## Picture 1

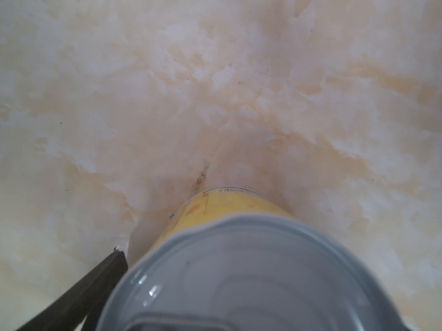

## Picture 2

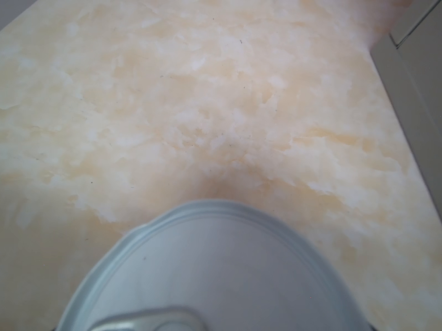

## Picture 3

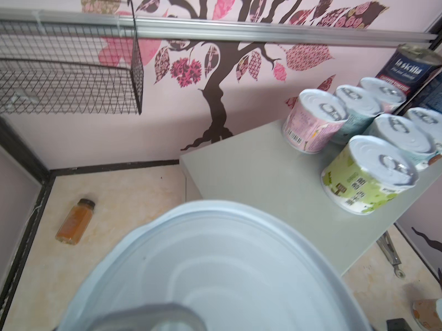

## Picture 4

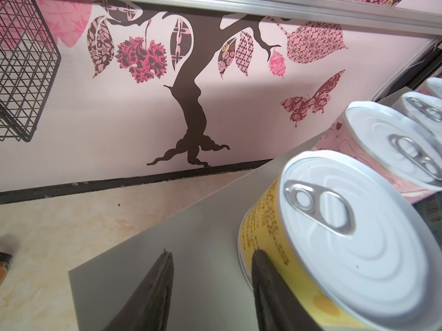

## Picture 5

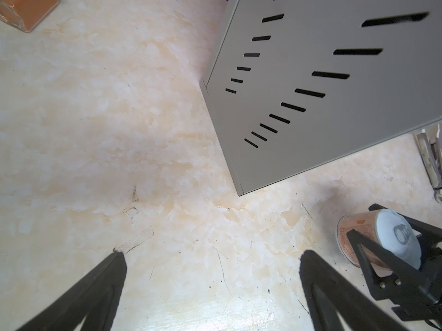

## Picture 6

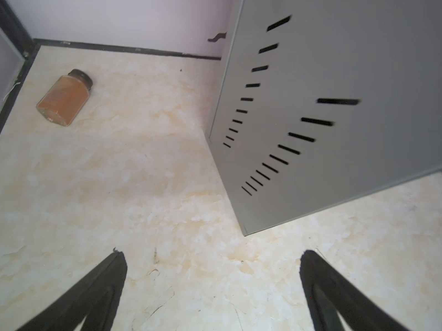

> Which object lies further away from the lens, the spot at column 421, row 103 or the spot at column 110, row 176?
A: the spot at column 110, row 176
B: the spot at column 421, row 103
A: the spot at column 110, row 176
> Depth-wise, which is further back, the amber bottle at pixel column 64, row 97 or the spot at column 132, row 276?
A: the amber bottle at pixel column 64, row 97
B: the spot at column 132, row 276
A: the amber bottle at pixel column 64, row 97
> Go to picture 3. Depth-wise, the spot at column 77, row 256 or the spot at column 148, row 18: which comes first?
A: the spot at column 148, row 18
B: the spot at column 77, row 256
A: the spot at column 148, row 18
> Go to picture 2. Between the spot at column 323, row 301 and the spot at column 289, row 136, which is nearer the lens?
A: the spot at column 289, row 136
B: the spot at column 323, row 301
B: the spot at column 323, row 301
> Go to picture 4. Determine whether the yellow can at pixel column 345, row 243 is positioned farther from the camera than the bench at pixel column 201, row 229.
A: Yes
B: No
B: No
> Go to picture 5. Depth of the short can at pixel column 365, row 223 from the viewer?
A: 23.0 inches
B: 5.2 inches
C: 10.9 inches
C: 10.9 inches
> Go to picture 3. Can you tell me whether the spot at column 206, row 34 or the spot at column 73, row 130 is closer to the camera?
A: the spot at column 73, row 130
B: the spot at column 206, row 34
B: the spot at column 206, row 34
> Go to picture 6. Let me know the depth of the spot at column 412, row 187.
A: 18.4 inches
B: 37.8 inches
A: 18.4 inches
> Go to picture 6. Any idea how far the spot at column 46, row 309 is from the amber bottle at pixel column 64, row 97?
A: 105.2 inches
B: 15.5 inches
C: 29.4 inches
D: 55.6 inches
B: 15.5 inches
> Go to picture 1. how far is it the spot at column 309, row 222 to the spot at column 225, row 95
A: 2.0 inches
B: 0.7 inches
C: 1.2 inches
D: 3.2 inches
D: 3.2 inches
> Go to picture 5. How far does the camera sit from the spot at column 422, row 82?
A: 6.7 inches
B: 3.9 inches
B: 3.9 inches
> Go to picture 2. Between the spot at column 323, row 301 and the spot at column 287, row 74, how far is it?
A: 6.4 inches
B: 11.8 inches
A: 6.4 inches
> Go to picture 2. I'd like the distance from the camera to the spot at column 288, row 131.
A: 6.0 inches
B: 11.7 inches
A: 6.0 inches
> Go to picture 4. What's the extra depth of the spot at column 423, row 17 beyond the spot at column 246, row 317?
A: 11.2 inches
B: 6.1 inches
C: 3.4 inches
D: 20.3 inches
A: 11.2 inches
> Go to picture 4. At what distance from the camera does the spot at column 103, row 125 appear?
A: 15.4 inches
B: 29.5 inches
A: 15.4 inches
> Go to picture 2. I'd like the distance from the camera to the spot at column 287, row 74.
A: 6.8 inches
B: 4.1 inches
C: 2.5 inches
A: 6.8 inches
